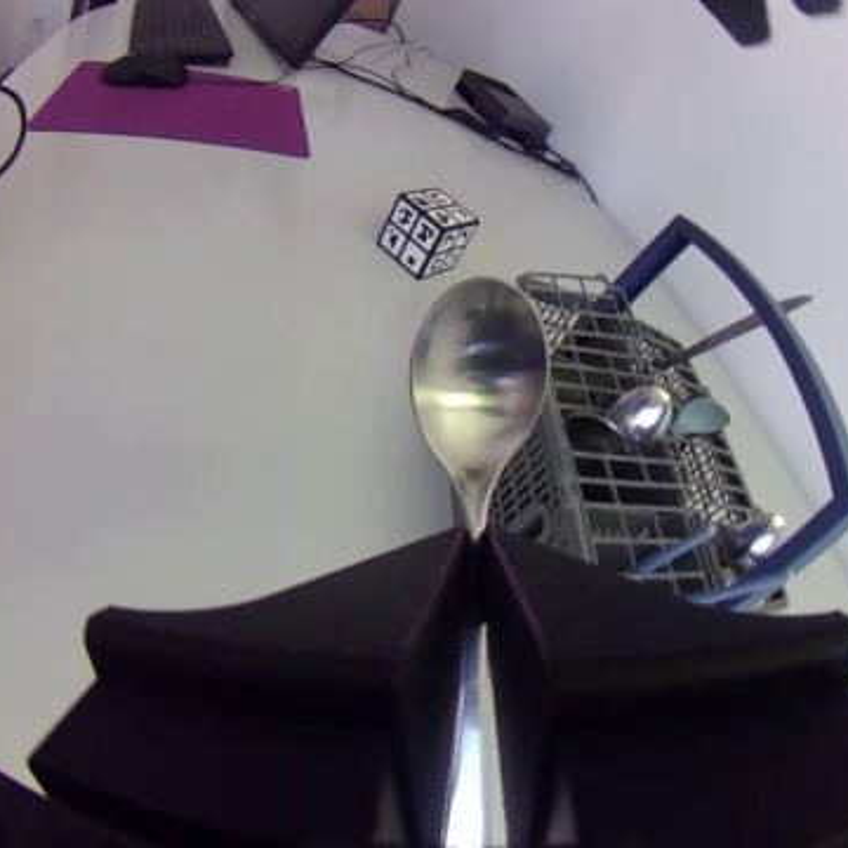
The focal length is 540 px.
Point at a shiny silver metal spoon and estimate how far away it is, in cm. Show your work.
Position in the image: (472, 378)
Endpoints: (410, 370), (530, 430)
Span in the image = √((530 − 410)² + (430 − 370)²) = 134 px
Actual span ≈ 2.6 cm
Depth = focal length × actual span ÷ span in the image = 540 × 2.6 ÷ 134 = 10.5 cm
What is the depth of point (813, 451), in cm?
61.4
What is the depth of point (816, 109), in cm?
57.7
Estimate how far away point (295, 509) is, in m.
0.289
